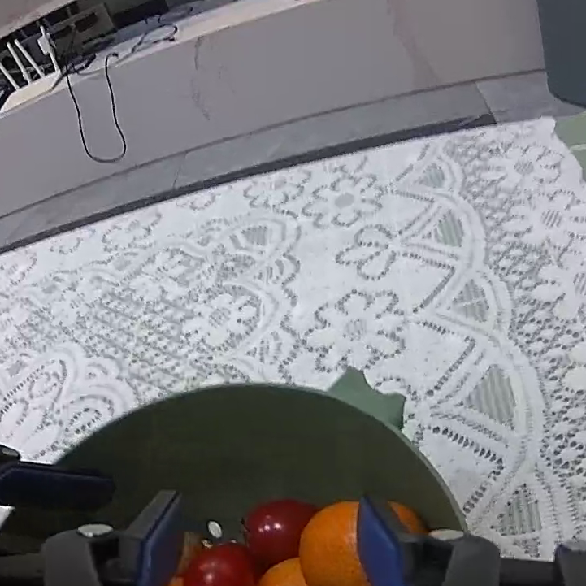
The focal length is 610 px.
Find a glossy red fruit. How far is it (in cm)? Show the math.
Position in the image: (274, 527)
Opposite edges: (259, 564), (287, 499)
Apparent span = √((287 - 259)² + (564 - 499)²) = 71 px
Actual span ≈ 3.0 cm
Depth = focal length · actual span / apparent span = 610 · 3.0 / 71 = 25.8 cm
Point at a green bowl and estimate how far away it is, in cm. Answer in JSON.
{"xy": [233, 447], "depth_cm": 26.0}
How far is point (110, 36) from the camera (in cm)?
159.0
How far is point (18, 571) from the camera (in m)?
0.085
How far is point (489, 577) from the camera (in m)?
0.082
